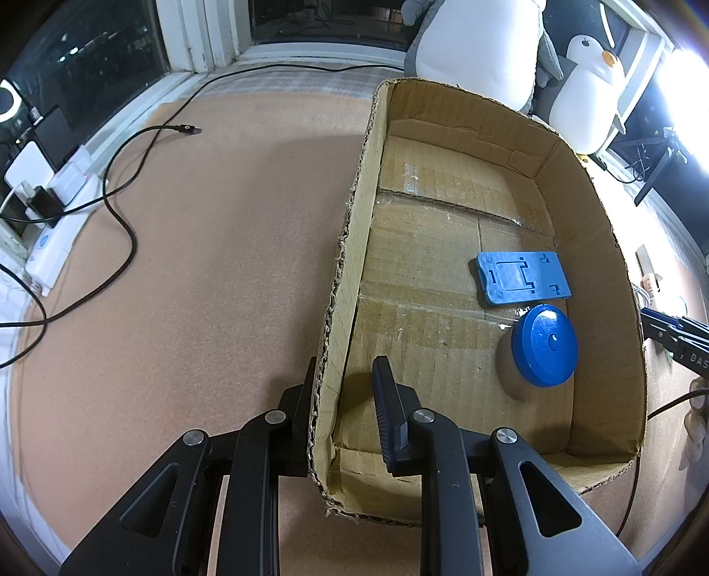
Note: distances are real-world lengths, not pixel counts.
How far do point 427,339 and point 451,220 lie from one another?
8.8cm

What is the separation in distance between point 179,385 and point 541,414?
8.29 inches

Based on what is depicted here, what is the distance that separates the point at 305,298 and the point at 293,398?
0.072 metres

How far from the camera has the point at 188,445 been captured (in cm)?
6.1

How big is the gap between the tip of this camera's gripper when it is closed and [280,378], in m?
0.036

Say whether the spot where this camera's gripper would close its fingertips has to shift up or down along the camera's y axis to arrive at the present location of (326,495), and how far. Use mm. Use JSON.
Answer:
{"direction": "down", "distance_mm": 24}

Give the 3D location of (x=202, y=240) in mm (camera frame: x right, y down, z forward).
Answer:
(-100, -37, 163)

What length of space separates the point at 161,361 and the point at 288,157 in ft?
0.579

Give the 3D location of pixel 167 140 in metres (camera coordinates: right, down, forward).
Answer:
(-0.200, -0.170, 0.213)

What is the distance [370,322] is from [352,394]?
1.48 inches

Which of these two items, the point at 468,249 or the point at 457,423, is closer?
the point at 457,423

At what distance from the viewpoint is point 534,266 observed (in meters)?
0.158

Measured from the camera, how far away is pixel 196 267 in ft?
0.507

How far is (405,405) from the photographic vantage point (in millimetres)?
87

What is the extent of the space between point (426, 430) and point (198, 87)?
1.595 feet

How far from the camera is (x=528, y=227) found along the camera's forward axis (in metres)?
0.179

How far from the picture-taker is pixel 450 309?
5.81 inches

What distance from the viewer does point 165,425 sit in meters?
0.114

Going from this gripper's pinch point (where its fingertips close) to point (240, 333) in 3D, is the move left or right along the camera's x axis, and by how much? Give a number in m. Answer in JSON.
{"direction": "left", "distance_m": 0.060}

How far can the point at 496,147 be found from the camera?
0.197 m

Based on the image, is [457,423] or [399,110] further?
[399,110]

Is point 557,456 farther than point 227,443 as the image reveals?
Yes

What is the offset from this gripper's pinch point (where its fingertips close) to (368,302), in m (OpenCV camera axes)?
(0.010, -0.031, 0.014)

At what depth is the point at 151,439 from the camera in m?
0.109

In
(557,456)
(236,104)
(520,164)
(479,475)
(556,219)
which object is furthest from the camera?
(236,104)

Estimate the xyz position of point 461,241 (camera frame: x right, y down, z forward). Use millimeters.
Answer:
(74, -36, 168)

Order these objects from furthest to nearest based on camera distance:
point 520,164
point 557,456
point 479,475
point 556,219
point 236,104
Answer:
point 236,104 → point 520,164 → point 556,219 → point 557,456 → point 479,475
